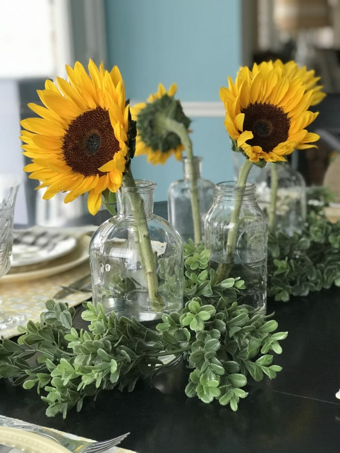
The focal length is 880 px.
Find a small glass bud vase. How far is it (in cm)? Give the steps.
Position in the image: (130, 260)
Endpoints: (136, 181), (140, 320)
Apparent size = sqrt((140 - 136)^2 + (320 - 181)^2) = 139 px
Actual size: about 14.2 cm
Distance from the camera = focal length * actual size / apparent size = 880 * 14.2 / 139 = 89.9 cm
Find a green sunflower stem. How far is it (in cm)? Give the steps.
Position in the image: (145, 243)
Endpoints: (128, 168), (158, 311)
Apparent size = sqrt((158 - 128)^2 + (311 - 168)^2) = 146 px
Actual size: about 14.5 cm
Distance from the camera = focal length * actual size / apparent size = 880 * 14.5 / 146 = 87.4 cm
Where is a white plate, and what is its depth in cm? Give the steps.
Position in the image: (39, 246)
Endpoints: (11, 250), (76, 241)
Apparent size = sqrt((76 - 11)^2 + (250 - 241)^2) = 66 px
Actual size: about 9.5 cm
Distance from the camera = focal length * actual size / apparent size = 880 * 9.5 / 66 = 126.7 cm
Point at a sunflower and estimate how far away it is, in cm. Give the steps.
Position in the image: (79, 134)
Endpoints: (66, 202), (91, 60)
Apparent size = sqrt((91 - 66)^2 + (202 - 60)^2) = 144 px
Actual size: about 13.8 cm
Distance from the camera = focal length * actual size / apparent size = 880 * 13.8 / 144 = 84.3 cm
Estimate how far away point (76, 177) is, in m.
0.831
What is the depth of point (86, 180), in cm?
82.6
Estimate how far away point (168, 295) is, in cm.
88.9
